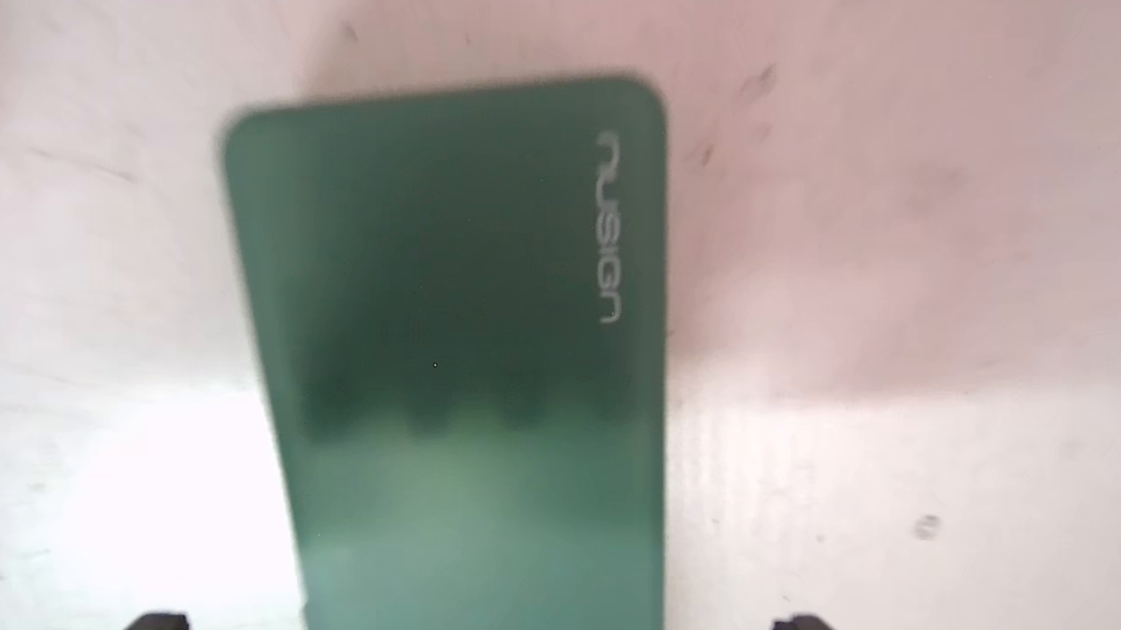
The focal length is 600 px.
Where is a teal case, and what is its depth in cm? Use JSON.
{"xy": [450, 227], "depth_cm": 9.1}
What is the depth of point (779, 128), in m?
0.11
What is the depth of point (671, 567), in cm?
13.7
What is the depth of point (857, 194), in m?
0.11
